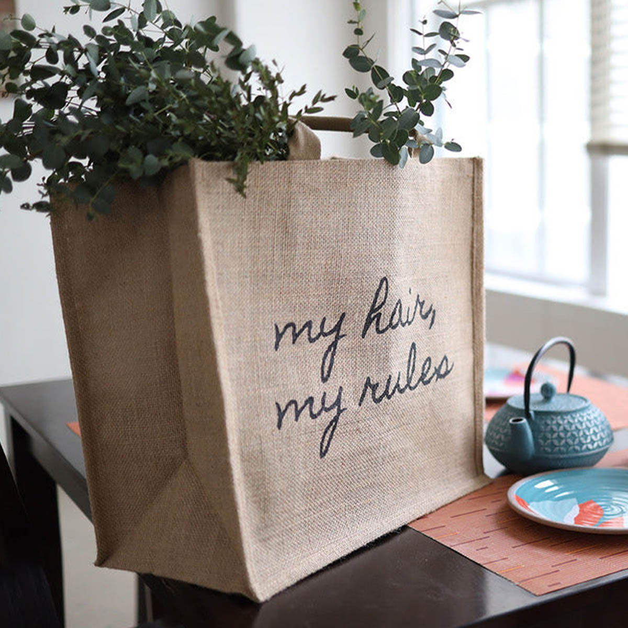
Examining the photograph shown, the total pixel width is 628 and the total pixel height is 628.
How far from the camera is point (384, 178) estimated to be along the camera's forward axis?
2.76 feet

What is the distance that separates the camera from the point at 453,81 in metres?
3.40

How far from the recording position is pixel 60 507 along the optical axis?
3117 millimetres

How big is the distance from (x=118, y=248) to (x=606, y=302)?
229cm

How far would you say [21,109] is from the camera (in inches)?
28.7

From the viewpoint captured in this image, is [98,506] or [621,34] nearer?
[98,506]

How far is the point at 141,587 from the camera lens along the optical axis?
175 centimetres

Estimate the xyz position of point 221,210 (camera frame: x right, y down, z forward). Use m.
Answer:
(-0.08, -0.08, 0.71)

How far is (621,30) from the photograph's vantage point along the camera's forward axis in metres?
2.63

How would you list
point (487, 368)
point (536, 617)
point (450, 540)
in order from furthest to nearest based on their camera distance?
point (487, 368) > point (450, 540) > point (536, 617)

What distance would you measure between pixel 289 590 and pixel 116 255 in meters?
0.32

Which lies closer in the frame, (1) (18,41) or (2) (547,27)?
(1) (18,41)

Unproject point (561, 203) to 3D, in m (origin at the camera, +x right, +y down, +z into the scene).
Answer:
(0.86, -0.38, 3.03)

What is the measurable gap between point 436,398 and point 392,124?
29 cm

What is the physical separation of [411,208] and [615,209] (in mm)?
2138

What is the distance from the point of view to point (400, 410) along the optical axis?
0.87 metres

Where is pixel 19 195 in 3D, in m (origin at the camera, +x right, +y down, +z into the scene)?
(-1.05, -0.42, 3.14)

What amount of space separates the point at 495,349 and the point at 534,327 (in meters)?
0.56

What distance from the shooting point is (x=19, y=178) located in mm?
736

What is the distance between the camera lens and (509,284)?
317 centimetres

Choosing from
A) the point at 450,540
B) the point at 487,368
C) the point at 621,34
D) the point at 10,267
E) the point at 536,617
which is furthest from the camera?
the point at 10,267

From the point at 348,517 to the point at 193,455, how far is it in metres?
0.16
